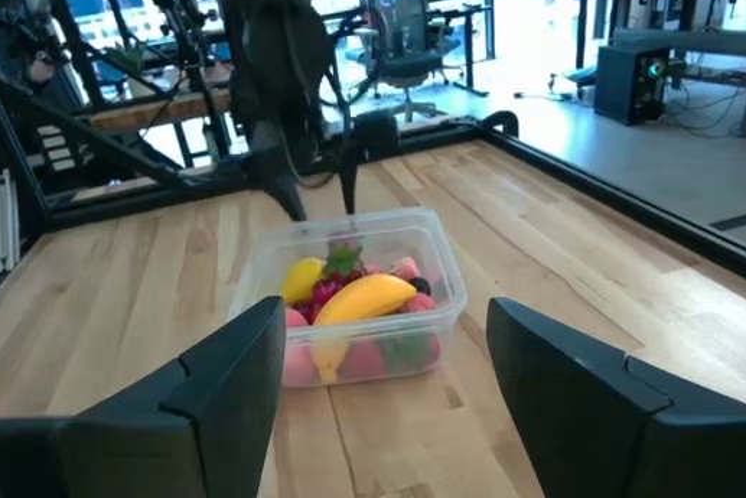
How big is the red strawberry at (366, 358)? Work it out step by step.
Physical size ≈ 2.9 cm
Edges: (342, 362), (382, 357)
Size in the image = sqrt((382 - 342)^2 + (362 - 357)^2) = 40 px
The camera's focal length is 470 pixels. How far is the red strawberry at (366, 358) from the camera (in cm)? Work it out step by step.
Distance = focal length * physical size / size in the image = 470 * 2.9 / 40 = 34.1 cm
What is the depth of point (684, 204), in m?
1.99
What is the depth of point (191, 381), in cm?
6.5
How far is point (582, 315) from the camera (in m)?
0.38
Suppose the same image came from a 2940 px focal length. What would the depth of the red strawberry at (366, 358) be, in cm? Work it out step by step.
Distance = focal length * physical size / size in the image = 2940 * 2.9 / 40 = 213.2 cm
